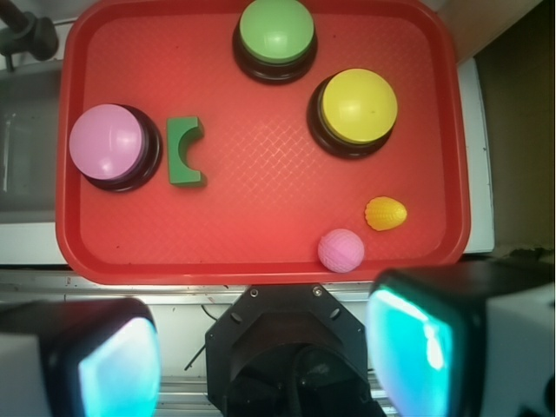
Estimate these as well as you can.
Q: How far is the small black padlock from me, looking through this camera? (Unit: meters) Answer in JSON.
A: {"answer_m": null}
Q: Does the gap between the lens and the pink button exceed 0.1 meters? Answer in JSON.
A: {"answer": true}
Q: Find a yellow corn toy. Give the pixel, then the depth in meters. Answer in JSON.
A: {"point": [385, 213], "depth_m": 0.254}
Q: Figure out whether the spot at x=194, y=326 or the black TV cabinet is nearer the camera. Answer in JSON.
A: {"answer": null}
Q: As seen in the photo, which lies farther from the camera: the little pink ball or the spot at x=192, y=229? Answer in JSON.
A: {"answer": "spot at x=192, y=229"}
